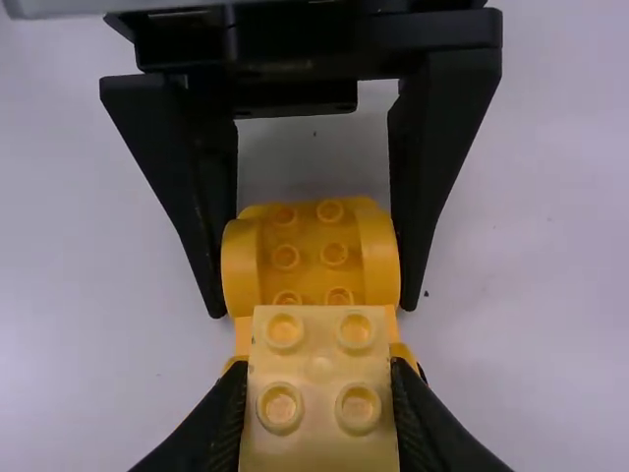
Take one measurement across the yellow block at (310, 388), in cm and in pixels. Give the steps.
True size ≈ 3.1 cm
Edges: (248, 388), (389, 388)
Size in the image = 389 - 248 = 141 px
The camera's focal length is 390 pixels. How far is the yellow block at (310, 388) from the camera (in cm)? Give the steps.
Depth = focal length * true size / size in the image = 390 * 3.1 / 141 = 8.6 cm
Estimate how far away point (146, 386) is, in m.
0.134
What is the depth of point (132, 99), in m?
0.099
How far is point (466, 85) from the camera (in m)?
0.096
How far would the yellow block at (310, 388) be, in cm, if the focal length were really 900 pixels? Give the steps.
Depth = focal length * true size / size in the image = 900 * 3.1 / 141 = 19.8 cm
